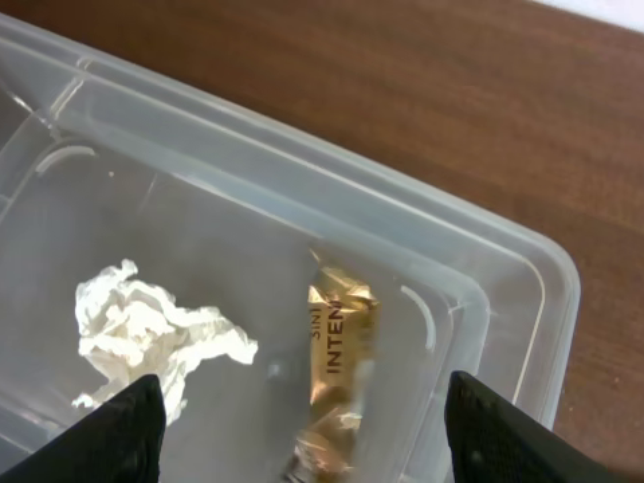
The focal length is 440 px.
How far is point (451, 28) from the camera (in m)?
0.318
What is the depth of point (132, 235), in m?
0.277
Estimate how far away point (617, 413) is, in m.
0.249
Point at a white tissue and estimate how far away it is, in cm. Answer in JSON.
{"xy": [144, 336], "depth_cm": 22.2}
